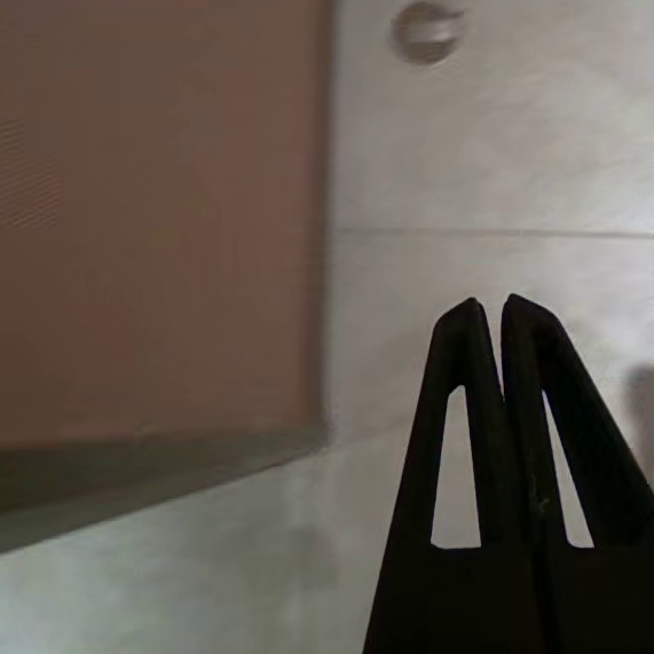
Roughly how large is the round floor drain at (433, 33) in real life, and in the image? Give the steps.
Real size ≈ 6.2 cm
Opposite edges: (393, 33), (461, 33)
Size in pixels = 461 - 393 = 68 px
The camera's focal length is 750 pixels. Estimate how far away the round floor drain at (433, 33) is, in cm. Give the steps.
Distance = focal length · real size / size in pixels = 750 · 6.2 / 68 = 68.4 cm
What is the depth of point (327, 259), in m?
0.672
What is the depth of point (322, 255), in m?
0.655
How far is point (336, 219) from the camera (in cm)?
67.6
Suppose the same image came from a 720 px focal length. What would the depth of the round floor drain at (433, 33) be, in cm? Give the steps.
Distance = focal length · real size / size in pixels = 720 · 6.2 / 68 = 65.6 cm
